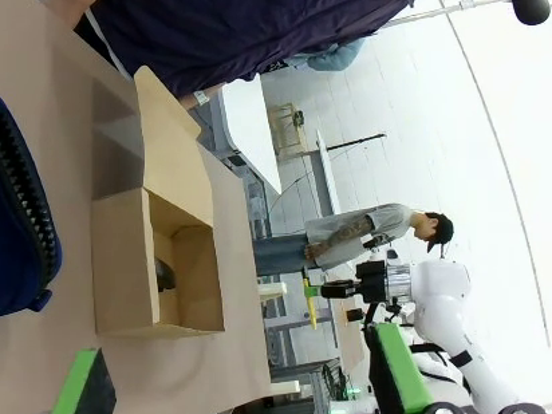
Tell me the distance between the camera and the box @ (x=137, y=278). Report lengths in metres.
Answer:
0.58 m
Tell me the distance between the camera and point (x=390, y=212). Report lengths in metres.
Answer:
2.79 m
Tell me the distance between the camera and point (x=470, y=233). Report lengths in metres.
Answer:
4.11 m
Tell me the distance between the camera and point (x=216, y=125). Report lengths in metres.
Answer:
1.41 m
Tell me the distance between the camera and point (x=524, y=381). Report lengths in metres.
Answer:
3.54 m
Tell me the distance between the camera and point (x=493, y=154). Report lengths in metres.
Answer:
4.20 m
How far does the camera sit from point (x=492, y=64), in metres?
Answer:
4.40 m
